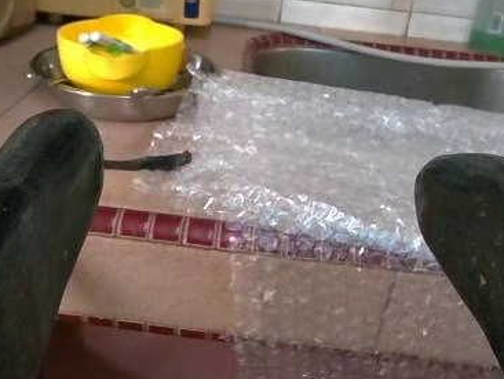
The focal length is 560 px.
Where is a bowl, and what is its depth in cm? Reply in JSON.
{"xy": [98, 72], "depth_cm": 42.5}
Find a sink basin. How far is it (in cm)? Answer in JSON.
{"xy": [484, 90], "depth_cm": 75.4}
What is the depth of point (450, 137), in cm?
39.1
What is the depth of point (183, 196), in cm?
33.0
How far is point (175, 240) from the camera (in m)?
0.322
